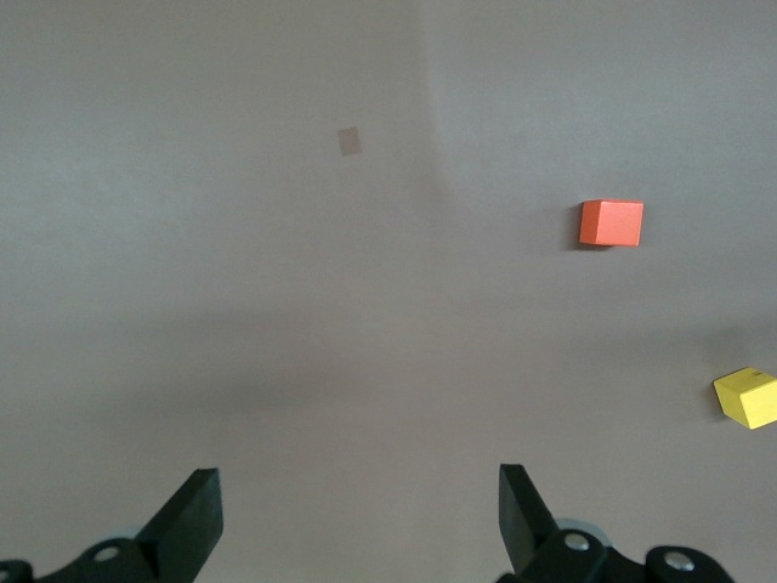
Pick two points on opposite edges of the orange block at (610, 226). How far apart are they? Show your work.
Physical size ~ 4.9 cm
Opposite edges: (610, 244), (612, 199)
Size in the image = sqrt((612 - 610)**2 + (244 - 199)**2) = 45 px
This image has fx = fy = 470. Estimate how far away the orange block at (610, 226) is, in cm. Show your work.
Depth = focal length * physical size / size in the image = 470 * 4.9 / 45 = 51.2 cm
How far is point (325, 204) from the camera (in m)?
0.558
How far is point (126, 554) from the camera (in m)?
0.103
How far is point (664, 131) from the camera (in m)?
0.544
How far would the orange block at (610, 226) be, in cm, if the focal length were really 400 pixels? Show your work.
Depth = focal length * physical size / size in the image = 400 * 4.9 / 45 = 43.6 cm
